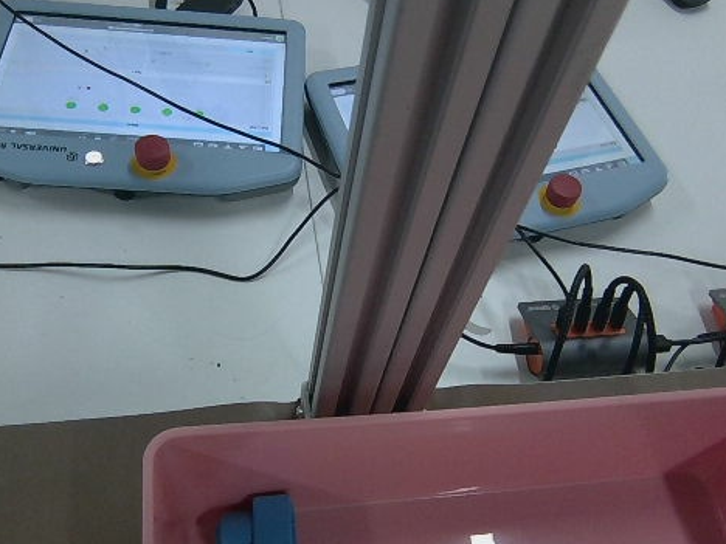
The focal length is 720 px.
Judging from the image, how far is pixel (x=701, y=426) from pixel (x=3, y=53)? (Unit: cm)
65.7

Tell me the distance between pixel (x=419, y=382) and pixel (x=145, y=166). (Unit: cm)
35.1

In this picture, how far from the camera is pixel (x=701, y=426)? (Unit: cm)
37.9

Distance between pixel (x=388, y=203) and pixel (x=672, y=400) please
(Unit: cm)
19.1

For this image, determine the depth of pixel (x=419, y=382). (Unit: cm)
36.5

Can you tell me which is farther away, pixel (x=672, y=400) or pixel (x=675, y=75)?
pixel (x=675, y=75)

